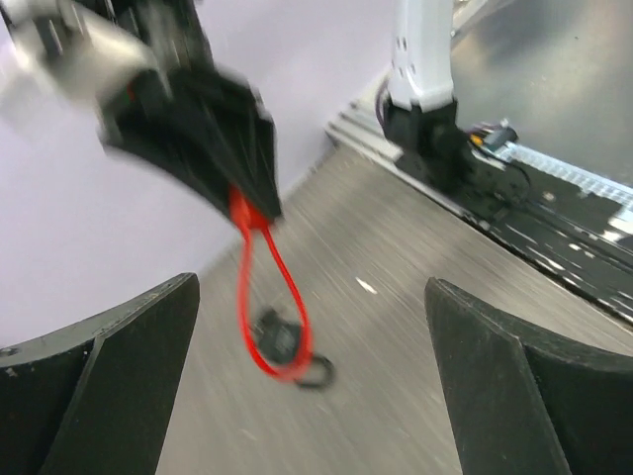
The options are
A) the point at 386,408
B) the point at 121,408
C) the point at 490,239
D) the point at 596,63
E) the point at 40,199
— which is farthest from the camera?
the point at 40,199

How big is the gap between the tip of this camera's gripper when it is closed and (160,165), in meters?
0.165

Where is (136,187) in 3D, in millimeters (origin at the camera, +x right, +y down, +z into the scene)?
(-309, -89, 664)

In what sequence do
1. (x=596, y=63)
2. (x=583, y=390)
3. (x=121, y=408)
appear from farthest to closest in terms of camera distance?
(x=596, y=63) → (x=121, y=408) → (x=583, y=390)

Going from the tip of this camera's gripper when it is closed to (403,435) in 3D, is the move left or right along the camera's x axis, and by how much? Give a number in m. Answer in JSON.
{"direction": "right", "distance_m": 0.094}

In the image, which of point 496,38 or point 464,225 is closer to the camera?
point 464,225

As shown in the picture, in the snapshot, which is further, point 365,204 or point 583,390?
point 365,204

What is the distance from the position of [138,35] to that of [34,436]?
0.849 feet

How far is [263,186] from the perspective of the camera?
11.03 inches

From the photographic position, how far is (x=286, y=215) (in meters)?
0.705

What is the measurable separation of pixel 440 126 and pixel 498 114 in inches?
7.43

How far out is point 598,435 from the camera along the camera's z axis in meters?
0.061

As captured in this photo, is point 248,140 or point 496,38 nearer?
point 248,140

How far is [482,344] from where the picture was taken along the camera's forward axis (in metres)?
0.099

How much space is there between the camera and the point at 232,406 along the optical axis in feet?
1.769

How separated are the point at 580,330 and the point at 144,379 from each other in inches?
16.29

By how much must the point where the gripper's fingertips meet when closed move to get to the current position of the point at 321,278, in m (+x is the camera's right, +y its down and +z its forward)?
(0.010, 0.042, 0.432)

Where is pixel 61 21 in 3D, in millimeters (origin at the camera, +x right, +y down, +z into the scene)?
(-124, -106, 186)

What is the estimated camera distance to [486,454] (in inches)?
3.80

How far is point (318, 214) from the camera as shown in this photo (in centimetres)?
66.3

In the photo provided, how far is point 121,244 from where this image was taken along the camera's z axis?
27.60 inches

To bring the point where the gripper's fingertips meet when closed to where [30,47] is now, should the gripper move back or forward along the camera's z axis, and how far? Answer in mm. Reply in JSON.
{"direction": "forward", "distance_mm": 22}

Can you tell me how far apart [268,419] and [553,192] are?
0.454 m

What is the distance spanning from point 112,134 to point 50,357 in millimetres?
202

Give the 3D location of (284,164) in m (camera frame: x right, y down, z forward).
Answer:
(-0.065, -0.150, 0.784)

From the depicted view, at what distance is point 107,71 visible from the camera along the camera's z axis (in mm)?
210

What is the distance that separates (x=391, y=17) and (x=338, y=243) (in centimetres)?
46.3
